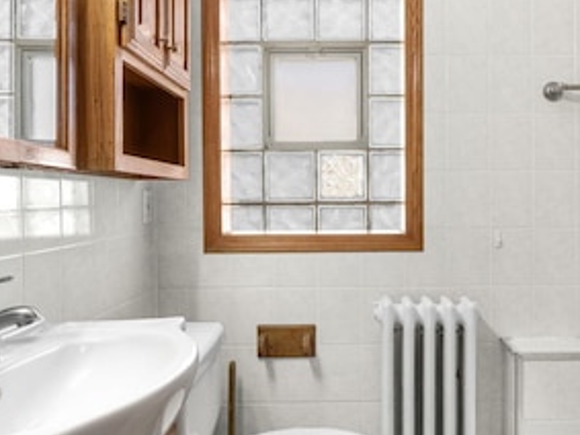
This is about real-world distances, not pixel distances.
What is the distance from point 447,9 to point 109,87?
125cm

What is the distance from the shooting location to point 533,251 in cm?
217

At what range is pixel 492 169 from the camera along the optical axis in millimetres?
2176

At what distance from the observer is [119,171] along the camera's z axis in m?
1.55

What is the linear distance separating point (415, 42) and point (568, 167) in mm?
704

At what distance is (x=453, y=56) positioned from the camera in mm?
2170

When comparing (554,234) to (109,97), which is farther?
(554,234)

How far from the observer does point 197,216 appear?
2271 millimetres

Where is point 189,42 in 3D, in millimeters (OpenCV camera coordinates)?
(-336, -604, 2207)

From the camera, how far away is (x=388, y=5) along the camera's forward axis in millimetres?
2302

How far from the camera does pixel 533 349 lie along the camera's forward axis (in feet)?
6.71

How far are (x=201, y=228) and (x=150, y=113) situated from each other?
44 cm

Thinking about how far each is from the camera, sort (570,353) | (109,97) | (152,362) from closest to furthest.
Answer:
1. (152,362)
2. (109,97)
3. (570,353)

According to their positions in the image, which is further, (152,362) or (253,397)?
(253,397)

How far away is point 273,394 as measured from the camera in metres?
2.26

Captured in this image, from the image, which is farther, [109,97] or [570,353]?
[570,353]

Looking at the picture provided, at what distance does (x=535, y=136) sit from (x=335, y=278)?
2.85 ft

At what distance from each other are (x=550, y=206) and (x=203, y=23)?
139 centimetres

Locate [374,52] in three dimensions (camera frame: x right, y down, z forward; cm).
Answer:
(32, -61, 231)

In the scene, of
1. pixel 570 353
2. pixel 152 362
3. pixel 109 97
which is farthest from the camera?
pixel 570 353

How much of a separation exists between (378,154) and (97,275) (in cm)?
107

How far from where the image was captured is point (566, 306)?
2.16m

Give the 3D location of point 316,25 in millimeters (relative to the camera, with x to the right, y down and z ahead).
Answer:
(106, -714, 2338)
